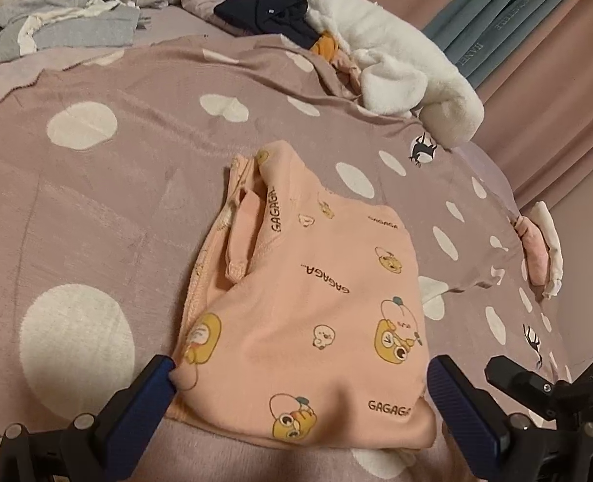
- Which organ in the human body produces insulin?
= The pancreas.
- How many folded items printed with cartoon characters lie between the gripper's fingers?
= One item.
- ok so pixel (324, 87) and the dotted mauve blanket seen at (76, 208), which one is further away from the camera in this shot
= pixel (324, 87)
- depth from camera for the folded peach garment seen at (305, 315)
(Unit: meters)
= 0.14
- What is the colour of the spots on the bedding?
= The spots on the bedding are white.
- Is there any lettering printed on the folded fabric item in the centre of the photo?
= Yes, lettering is printed on the folded fabric item.
